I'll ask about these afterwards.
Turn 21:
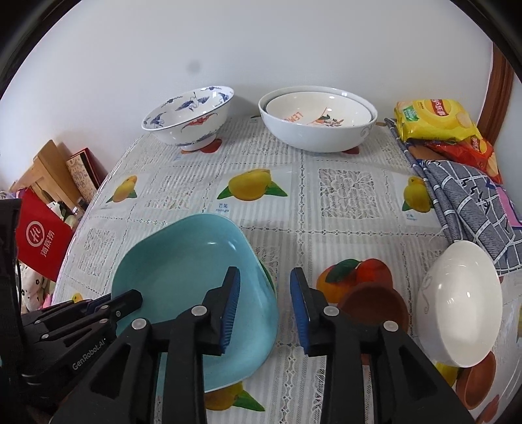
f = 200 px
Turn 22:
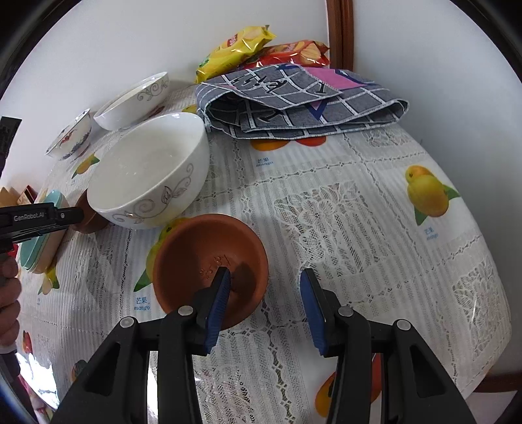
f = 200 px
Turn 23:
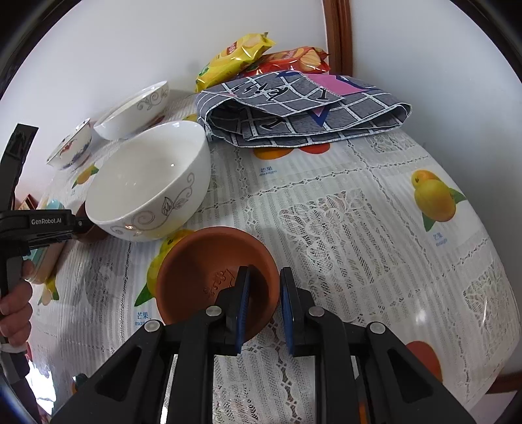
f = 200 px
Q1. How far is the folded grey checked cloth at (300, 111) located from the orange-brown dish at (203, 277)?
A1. Roughly 19.0 centimeters.

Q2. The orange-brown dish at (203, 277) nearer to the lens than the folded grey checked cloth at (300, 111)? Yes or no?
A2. Yes.

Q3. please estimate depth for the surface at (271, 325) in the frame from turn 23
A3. Roughly 11.1 centimeters.

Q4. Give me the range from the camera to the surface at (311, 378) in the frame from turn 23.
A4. Roughly 8.8 centimeters.

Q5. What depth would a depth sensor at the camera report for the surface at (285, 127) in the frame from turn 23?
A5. Roughly 19.7 centimeters.

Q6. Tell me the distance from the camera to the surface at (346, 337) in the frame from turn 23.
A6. Roughly 6.0 centimeters.

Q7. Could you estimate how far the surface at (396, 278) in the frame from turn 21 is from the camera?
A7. Roughly 17.4 centimeters.

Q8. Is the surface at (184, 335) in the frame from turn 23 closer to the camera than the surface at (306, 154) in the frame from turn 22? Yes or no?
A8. Yes.

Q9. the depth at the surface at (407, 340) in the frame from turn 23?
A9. Roughly 8.7 centimeters.

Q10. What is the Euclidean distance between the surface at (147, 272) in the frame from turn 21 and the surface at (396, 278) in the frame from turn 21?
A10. Roughly 25.7 centimeters.

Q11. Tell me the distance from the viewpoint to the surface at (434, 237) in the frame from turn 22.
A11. Roughly 12.6 centimeters.

